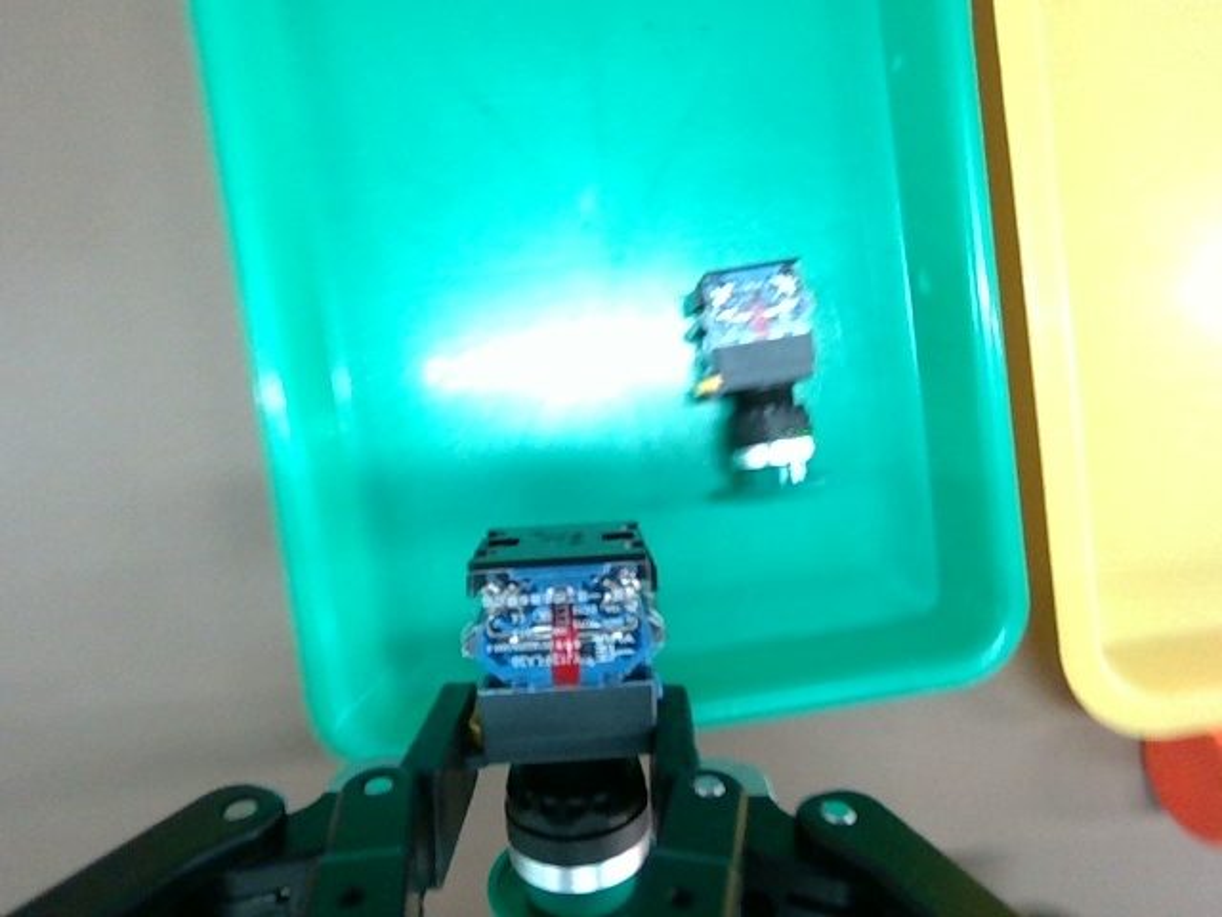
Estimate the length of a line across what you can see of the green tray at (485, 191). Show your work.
Actual size ≈ 25.1 cm
Edges: (255, 381), (998, 310)
Size in the image = √((998 - 255)² + (381 - 310)²) = 746 px
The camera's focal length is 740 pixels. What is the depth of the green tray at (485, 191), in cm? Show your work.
Distance from the camera = focal length × actual size / size in the image = 740 × 25.1 / 746 = 24.9 cm
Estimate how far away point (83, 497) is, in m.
0.265
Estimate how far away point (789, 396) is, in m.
0.250
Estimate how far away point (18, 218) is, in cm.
25.8
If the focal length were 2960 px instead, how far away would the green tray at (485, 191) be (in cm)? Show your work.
Distance from the camera = focal length × actual size / size in the image = 2960 × 25.1 / 746 = 99.6 cm
